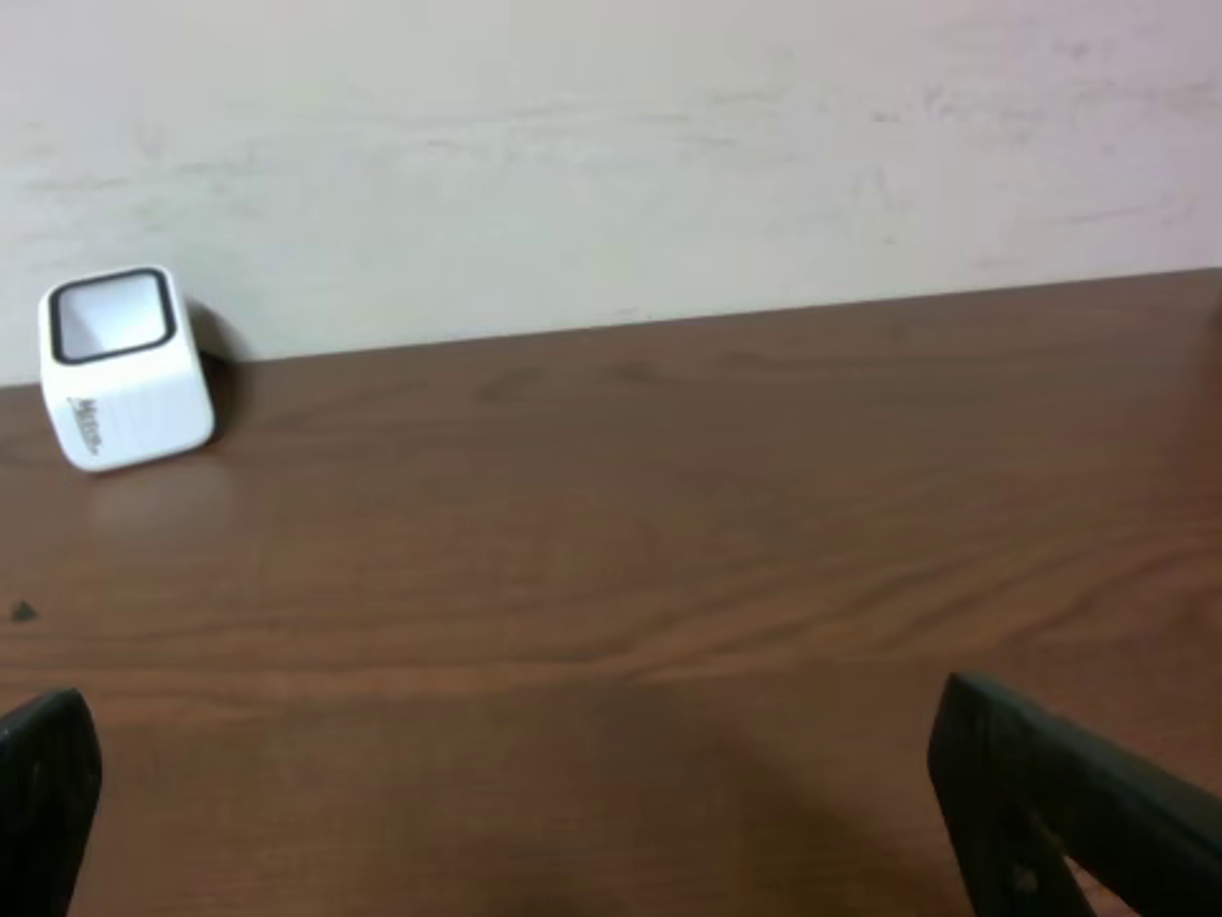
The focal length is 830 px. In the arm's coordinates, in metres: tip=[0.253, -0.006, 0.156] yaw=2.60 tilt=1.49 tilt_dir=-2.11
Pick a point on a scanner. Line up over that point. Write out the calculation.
Scanner: at (123, 375)
Going straight down, the gripper lands: below the image
Gap right in the image ≈ -0.226 m
Gap up in the image ≈ 0.362 m
Image right, in the arm's axes = (cos(yaw), sin(yaw)) = (cos(2.60), sin(2.60)) = (-0.857, 0.516)
Image up, in the arm's axes = (-sin(yaw), cos(yaw)) = (-0.516, -0.857)
Move = gap right · image right + gap up · image up = -0.226 · (-0.857, 0.516) + 0.362 · (-0.516, -0.857) = (0.007, -0.427) m
Goal = tip + move = (0.253, -0.006) + (0.007, -0.427) = (0.260, -0.433) m
Length of the move = √(0.007² + (-0.427)²) = 0.427 m
Lined up before the move (within 0.02 m)? 0.427 ≥ 0.02, so no
